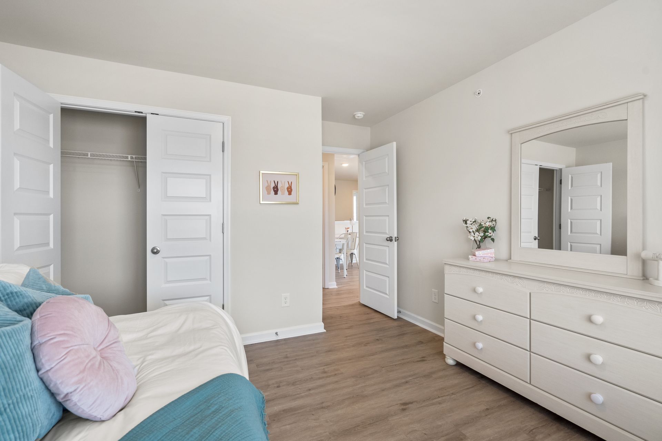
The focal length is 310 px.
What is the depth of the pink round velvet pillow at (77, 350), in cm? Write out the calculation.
Edge pixels: (83, 299), (83, 418)
Actual size ~ 32.2 cm
Apparent size = 418 - 299 = 119 px
Depth = focal length * actual size / apparent size = 310 * 32.2 / 119 = 83.9 cm
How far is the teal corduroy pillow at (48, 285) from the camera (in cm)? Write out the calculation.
Edge pixels: (23, 279), (75, 293)
Actual size ~ 20.2 cm
Apparent size = sqrt((75 - 23)**2 + (293 - 279)**2) = 54 px
Depth = focal length * actual size / apparent size = 310 * 20.2 / 54 = 116.0 cm
